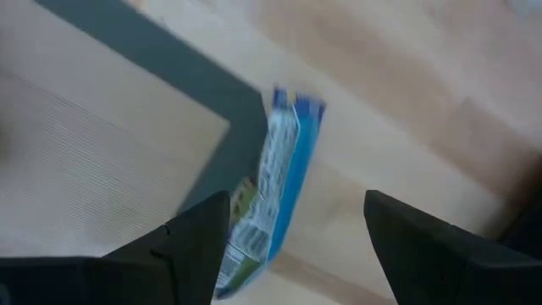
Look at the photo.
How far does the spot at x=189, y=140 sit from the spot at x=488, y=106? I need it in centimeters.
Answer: 19.9
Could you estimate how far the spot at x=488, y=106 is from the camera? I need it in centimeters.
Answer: 18.4
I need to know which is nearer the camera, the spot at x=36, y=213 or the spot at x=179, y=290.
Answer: spot at x=179, y=290
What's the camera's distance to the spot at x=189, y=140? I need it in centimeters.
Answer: 16.7
